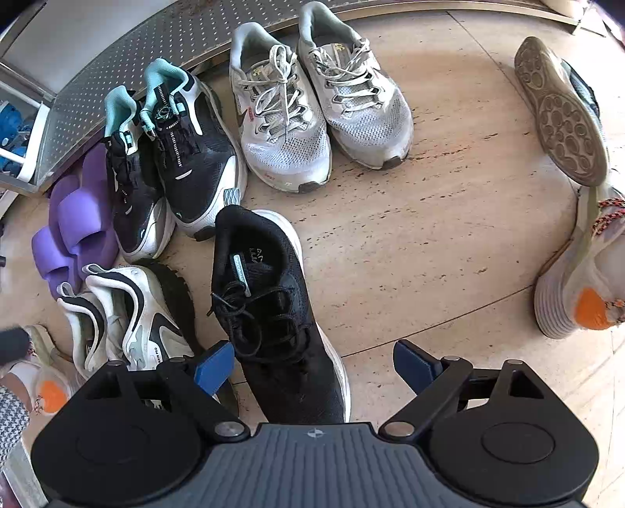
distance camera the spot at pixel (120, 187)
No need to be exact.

approximately 30 centimeters

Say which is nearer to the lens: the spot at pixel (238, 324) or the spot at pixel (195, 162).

the spot at pixel (238, 324)

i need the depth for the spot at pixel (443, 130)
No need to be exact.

approximately 29 centimeters

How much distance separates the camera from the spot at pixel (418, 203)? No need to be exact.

approximately 29 centimeters

